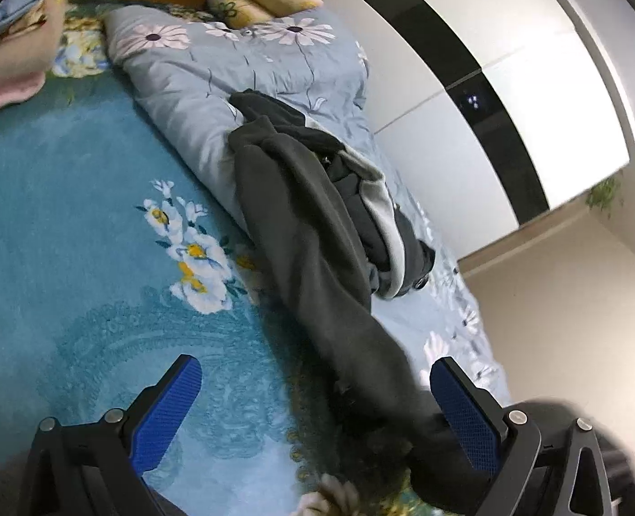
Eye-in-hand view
Query: So how far away from us is point (237, 89) in this picture? No need to be exact. Spell it out.
Result: forty-five centimetres
Query: So how far away from us is point (331, 317) in this picture? No need to be exact. Spell it out.
Result: thirty centimetres
Query: So how far away from us is point (456, 236) in this picture? No need to be exact. Spell it out.
Result: one hundred seventy-four centimetres
Query: So how far away from us is point (252, 67) in this picture? No need to be exact. Spell it out.
Result: forty-nine centimetres
Query: So how far away from us is point (146, 357) in this picture? No need to be exact. Spell it out.
Result: twenty-one centimetres
